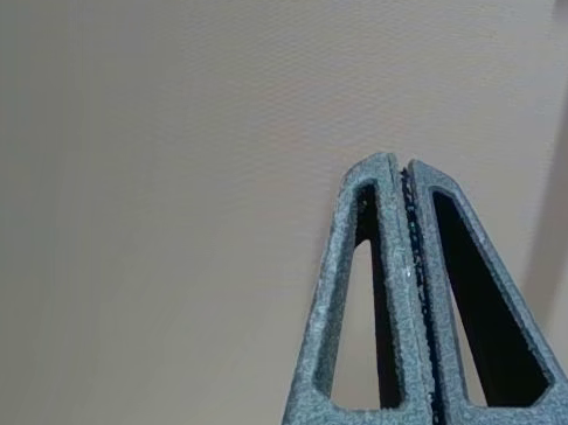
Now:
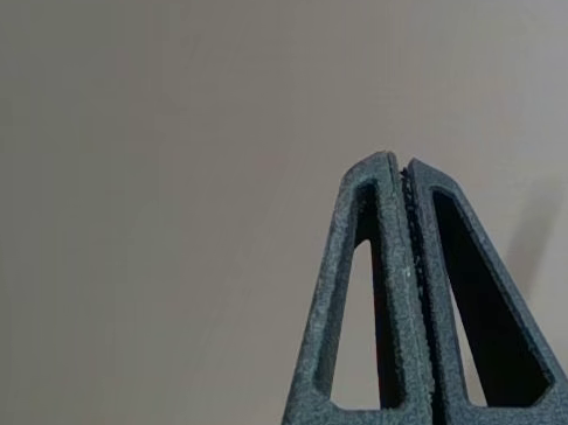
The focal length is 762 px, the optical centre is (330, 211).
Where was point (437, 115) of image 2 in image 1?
[225, 101]
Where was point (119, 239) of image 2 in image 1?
out of view
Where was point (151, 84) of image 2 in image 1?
out of view
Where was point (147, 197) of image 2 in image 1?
out of view
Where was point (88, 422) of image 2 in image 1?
out of view
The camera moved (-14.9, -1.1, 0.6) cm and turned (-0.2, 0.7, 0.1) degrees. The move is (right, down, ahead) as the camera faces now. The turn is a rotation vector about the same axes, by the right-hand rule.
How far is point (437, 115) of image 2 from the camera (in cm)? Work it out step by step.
Match in image 1: (225, 101)
Lens distortion: small
Without the rotation = (225, 101) rotated by (0.2, -0.7, -0.1) degrees = (215, 98)
Disparity in x = 215 - 437 = -222 px
Pixels from centre = 215 - 330 = -115 px
Depth = (focal length * move right - pixels from centre * move ahead) / disparity = (762 * (-14.9) - (-115) * 0.6) / (-222) = (-11353.8 - (-69)) / (-222) = -11284.8 / (-222) = 50.8 cm
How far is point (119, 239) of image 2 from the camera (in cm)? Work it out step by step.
Match in image 1: out of view, so can't triangulate
Depth by eye: about 55.6 cm
